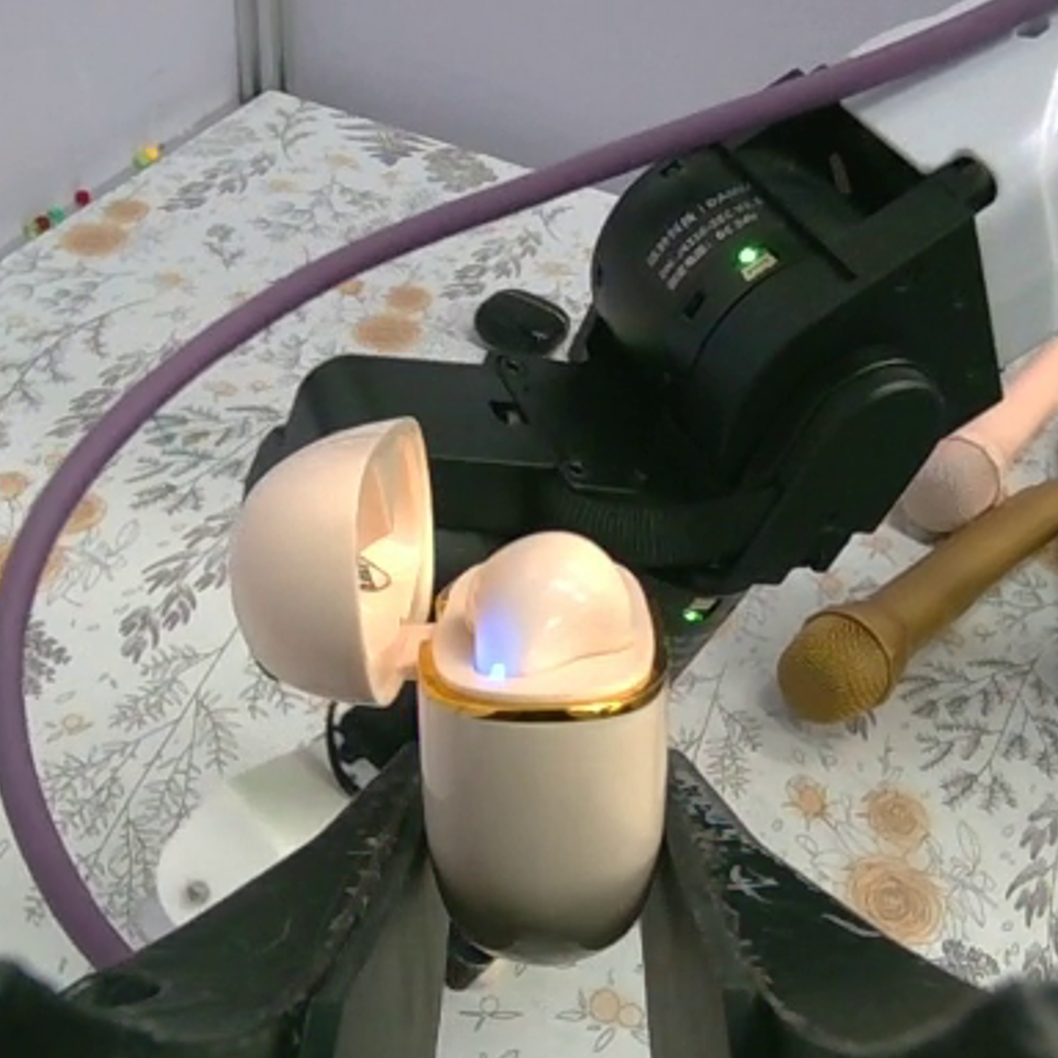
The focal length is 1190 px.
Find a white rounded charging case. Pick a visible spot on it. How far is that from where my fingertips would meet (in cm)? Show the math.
Where the fingertips would meet: pixel (542, 773), depth: about 14.9 cm
White rounded charging case: pixel (533, 665), depth: about 9.9 cm
Forward = object depth - fingertip depth = 9.9 - 14.9 = -5.0 cm
Right of the fingertips: about 0.0 cm
Down from the fingertips: about -1.5 cm
Straight-line distance = sqrt(forward^2 + right^2 + down^2) = sqrt((-5.0)^2 + 0.0^2 + (-1.5)^2) = 5.2 cm
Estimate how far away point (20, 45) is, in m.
0.703
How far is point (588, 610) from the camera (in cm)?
10.2
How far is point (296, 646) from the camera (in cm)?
9.7
